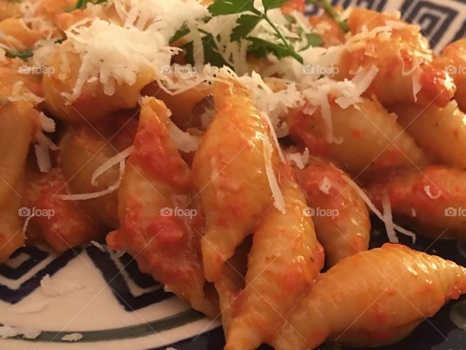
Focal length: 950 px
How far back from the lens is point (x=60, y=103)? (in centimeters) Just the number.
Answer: 16.1
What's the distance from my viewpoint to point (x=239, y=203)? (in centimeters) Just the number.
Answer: 15.1
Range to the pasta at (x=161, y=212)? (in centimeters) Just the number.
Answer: 15.7
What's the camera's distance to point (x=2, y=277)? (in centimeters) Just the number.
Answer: 16.0
